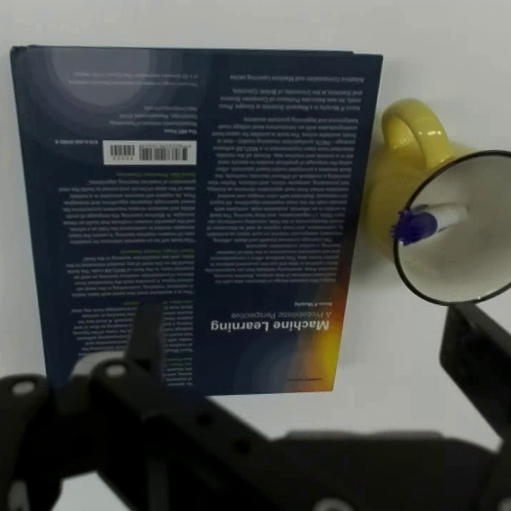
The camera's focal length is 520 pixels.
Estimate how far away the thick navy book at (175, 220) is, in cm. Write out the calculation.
Physical span ~ 20.5 cm
Edges: (29, 218), (356, 224)
Span in the image = sqrt((356 - 29)**2 + (224 - 218)**2) = 327 px
Depth = focal length * physical span / span in the image = 520 * 20.5 / 327 = 32.6 cm
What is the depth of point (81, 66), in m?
0.285
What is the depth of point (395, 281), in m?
0.405
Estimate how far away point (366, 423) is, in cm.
46.2
